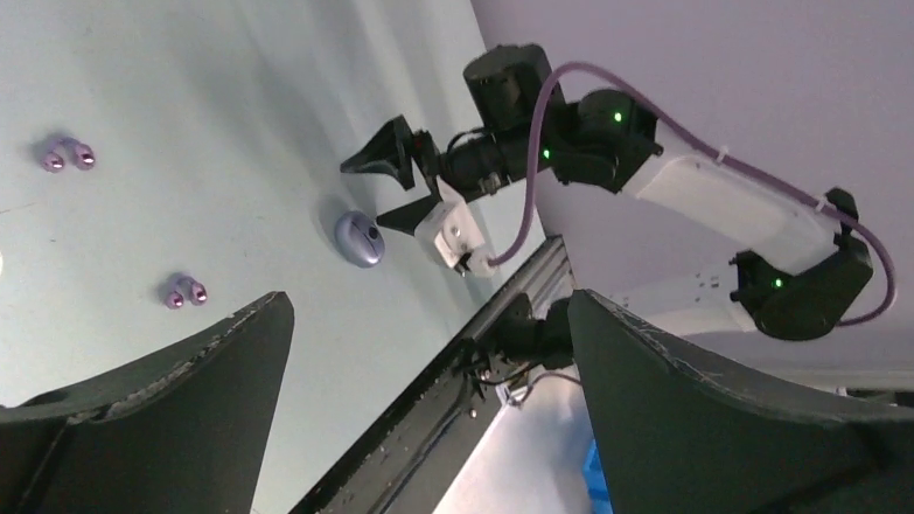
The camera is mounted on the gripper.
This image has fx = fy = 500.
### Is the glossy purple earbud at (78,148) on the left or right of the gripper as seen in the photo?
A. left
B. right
A

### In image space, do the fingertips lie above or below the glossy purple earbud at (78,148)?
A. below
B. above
A

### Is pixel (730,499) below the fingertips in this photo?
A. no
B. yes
B

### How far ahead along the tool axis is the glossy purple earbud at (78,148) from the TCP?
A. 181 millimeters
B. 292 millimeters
A

